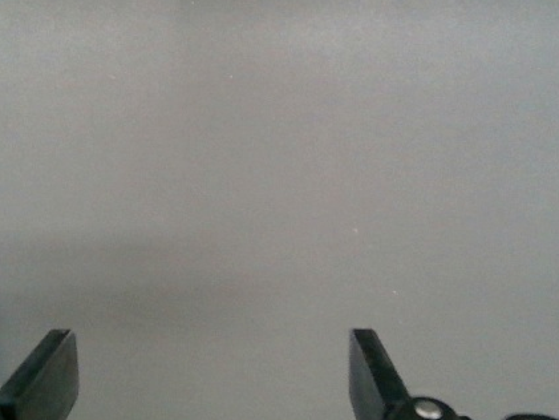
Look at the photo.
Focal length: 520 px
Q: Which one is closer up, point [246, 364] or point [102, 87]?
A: point [102, 87]
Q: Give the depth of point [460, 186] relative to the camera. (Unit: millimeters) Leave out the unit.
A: 590
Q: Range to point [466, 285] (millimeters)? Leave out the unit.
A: 618
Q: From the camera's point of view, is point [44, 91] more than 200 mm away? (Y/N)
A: Y
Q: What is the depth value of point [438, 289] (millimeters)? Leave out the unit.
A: 618
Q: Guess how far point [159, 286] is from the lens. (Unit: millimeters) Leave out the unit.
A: 606
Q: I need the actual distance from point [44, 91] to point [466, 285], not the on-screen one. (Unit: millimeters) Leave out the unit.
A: 530
